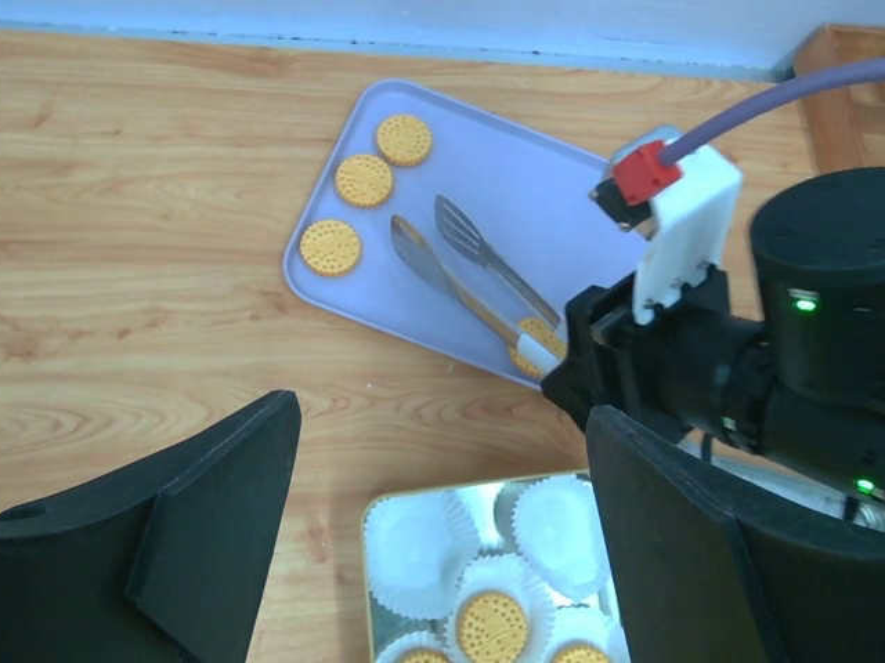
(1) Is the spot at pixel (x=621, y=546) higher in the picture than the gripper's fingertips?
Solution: no
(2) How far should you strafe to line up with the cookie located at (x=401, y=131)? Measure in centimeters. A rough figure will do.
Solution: left: 4 centimeters
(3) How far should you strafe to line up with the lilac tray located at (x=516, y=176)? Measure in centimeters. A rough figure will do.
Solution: right: 6 centimeters
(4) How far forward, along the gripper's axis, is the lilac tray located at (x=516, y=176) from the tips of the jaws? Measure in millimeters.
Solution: 365 millimeters
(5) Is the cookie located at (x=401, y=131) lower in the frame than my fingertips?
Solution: no
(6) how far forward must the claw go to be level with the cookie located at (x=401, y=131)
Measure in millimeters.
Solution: 382 millimeters
